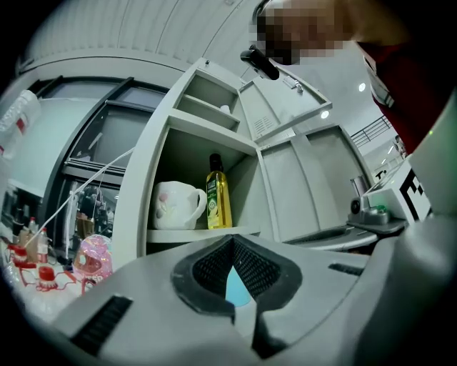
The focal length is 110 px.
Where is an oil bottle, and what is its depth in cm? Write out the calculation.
Location: (218, 197)
Opposite edges: (206, 191), (228, 190)
Size in pixels = sqrt((228 - 206)**2 + (191 - 190)**2) = 22 px
True size ~ 5.4 cm
Depth = focal length * true size / size in pixels = 110 * 5.4 / 22 = 27.0 cm
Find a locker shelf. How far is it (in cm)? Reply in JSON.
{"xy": [189, 234], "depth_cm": 17.9}
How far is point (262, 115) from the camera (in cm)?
34.3
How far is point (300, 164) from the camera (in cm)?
23.0
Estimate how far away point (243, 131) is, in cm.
41.4
